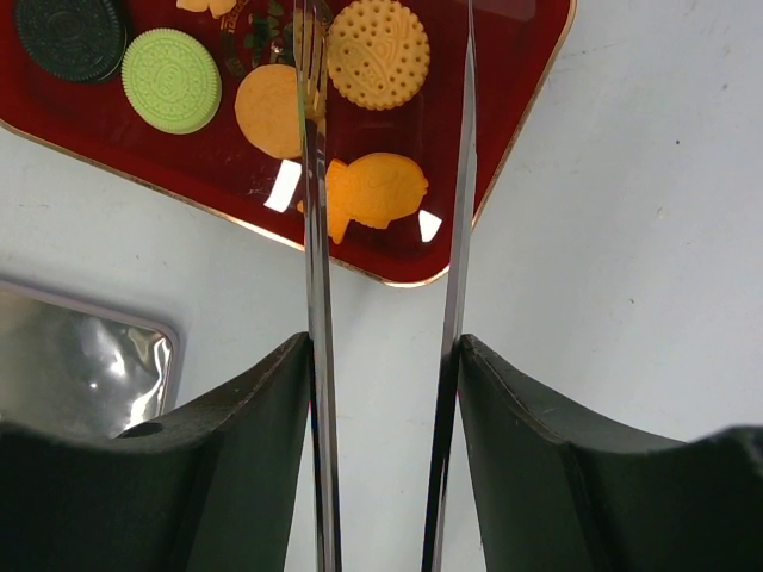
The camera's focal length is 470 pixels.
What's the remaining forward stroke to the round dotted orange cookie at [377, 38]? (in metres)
0.138 m.
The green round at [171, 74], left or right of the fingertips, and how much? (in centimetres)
9.8 cm to the left.
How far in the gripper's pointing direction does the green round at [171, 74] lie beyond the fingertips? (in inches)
5.0 in.
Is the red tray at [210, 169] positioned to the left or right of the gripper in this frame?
Left.
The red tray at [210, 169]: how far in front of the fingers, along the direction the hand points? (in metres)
0.112 m.
